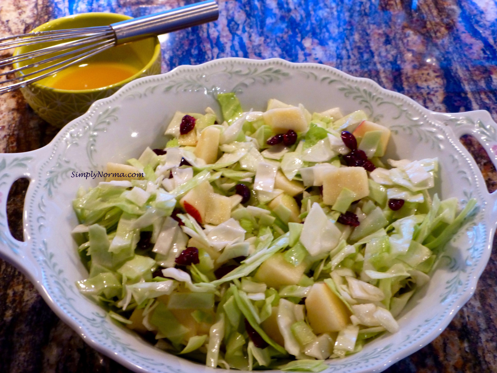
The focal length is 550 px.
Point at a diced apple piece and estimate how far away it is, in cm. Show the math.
Location: (325, 310)
Opposite edges: (312, 285), (337, 331)
Size in pixels = √((337 − 312)² + (331 − 285)²) = 52 px
True size ≈ 2.9 cm
Depth = focal length × true size ÷ size in pixels = 550 × 2.9 ÷ 52 = 30.7 cm
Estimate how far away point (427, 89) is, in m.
0.492
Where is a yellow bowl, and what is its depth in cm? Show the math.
Location: (82, 99)
Opposite edges: (28, 103), (156, 37)
Size in pixels = √((156 − 28)² + (103 − 37)²) = 144 px
True size ≈ 10.8 cm
Depth = focal length × true size ÷ size in pixels = 550 × 10.8 ÷ 144 = 41.2 cm
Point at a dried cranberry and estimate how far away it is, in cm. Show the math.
Location: (255, 336)
Opposite edges: (245, 319), (264, 347)
Size in pixels = √((264 − 245)² + (347 − 319)²) = 34 px
True size ≈ 1.9 cm
Depth = focal length × true size ÷ size in pixels = 550 × 1.9 ÷ 34 = 30.7 cm
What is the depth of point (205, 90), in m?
0.396
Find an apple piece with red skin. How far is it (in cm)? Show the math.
Location: (197, 201)
Opposite edges: (192, 216), (206, 180)
Size in pixels = √((206 − 192)² + (216 − 180)²) = 39 px
True size ≈ 2.3 cm
Depth = focal length × true size ÷ size in pixels = 550 × 2.3 ÷ 39 = 32.4 cm
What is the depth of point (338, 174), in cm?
34.1
